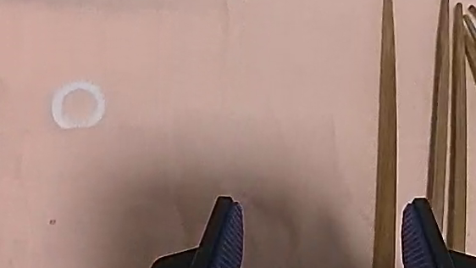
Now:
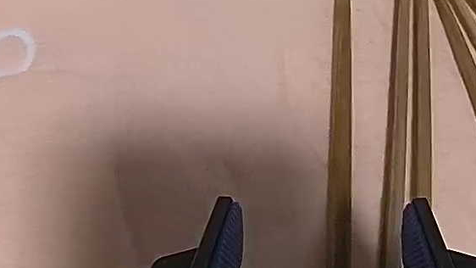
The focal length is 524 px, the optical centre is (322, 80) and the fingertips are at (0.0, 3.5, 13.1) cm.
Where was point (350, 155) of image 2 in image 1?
[395, 215]
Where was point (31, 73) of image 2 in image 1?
[102, 127]
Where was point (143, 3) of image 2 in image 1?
[205, 64]
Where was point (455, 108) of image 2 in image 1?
out of view
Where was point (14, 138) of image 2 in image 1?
[87, 188]
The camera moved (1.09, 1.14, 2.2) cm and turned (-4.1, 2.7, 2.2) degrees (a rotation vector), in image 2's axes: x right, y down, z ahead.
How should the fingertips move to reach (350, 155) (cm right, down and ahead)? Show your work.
In image 1: (395, 215)
Lens distortion: too large to triangulate
Depth by eye ≈ 19.4 cm
Right of the camera = (x - centre x) × depth / focal length = (350 - 322) × 19.4 / 524 = 1.0 cm
Down from the camera = (y - centre y) × depth / focal length = (155 - 80) × 19.4 / 524 = 2.8 cm
Offset = (right, down, depth) - fingertips = (1.0, 2.8, 19.4) - (0.0, 3.5, 13.1) = (1.0, -0.7, 6.3) cm
Between the fingers? no
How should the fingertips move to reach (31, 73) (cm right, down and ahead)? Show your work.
In image 1: (102, 127)
Lens distortion: too large to triangulate
Depth by eye ≈ 18.2 cm
Right of the camera ≈ -11.4 cm
Down from the camera ≈ -0.3 cm
Offset = (right, down, depth) - fingertips = (-11.4, -0.3, 18.2) - (0.0, 3.5, 13.1) = (-11.4, -3.8, 5.1) cm
Between the fingers? no
